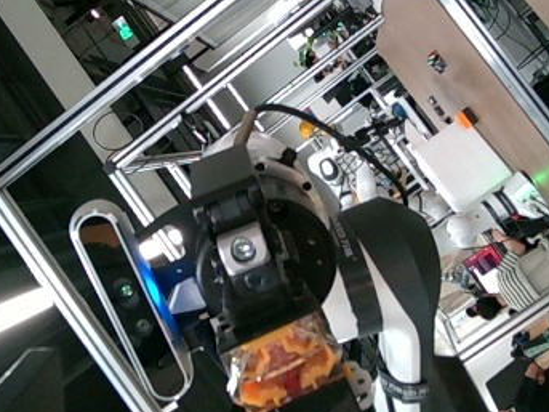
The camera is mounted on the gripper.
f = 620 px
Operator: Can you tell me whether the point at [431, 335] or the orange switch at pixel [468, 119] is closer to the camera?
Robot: The point at [431, 335]
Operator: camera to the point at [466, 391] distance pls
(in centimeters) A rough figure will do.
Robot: 13cm
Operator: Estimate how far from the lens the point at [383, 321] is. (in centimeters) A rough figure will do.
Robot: 49cm
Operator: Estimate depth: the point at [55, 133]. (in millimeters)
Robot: 1354mm
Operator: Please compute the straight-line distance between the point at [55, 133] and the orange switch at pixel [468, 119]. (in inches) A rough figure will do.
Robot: 71in
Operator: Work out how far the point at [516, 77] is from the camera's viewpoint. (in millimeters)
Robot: 1794mm
